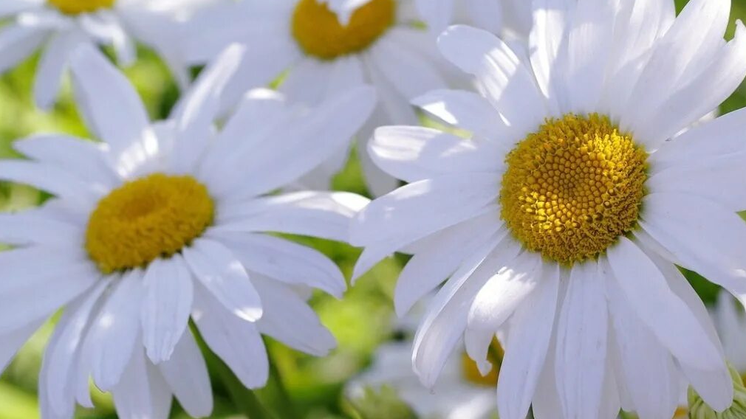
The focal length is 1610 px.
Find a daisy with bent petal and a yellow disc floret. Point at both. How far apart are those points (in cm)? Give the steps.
Daisy with bent petal: pixel (591, 202), depth: about 25.9 cm
Yellow disc floret: pixel (573, 188), depth: about 26.1 cm
Offset across the image: about 0.3 cm
Depth offset = 26.1 - 25.9 = 0.2 cm
Total distance = sqrt(offset across the image^2 + depth offset^2) = sqrt(0.3^2 + 0.2^2) = 0.4 cm
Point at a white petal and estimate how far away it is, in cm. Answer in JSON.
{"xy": [526, 351], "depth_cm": 25.3}
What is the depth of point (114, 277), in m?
0.298
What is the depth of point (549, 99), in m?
0.270
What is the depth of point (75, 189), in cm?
31.9
